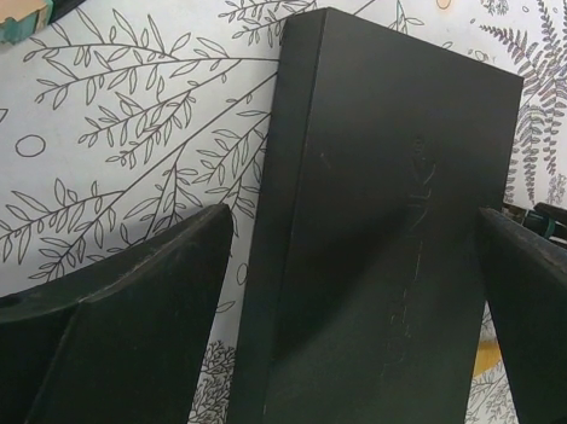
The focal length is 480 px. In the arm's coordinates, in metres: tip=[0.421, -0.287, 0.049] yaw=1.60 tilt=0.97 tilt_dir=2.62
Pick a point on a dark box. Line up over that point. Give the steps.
Dark box: at (391, 141)
Spot straight below the gripper: (348, 217)
Offset right in the image ≈ 0.017 m
Offset up in the image ≈ 0.024 m
Image right, in the arm's axes = (cos(yaw), sin(yaw)) = (cos(1.60), sin(1.60)) = (-0.029, 1.000)
Image up, in the arm's axes = (-sin(yaw), cos(yaw)) = (-1.000, -0.029)
Move = offset right × image right + offset up × image up = 0.017 × (-0.029, 1.000) + 0.024 × (-1.000, -0.029) = (-0.024, 0.016) m
Target = tip + move = (0.421, -0.287) + (-0.024, 0.016) = (0.397, -0.271) m
Length of the move = √((-0.024)² + 0.016²) = 0.029 m
Lined up already (within 0.02 m)? 0.029 ≥ 0.02, so no
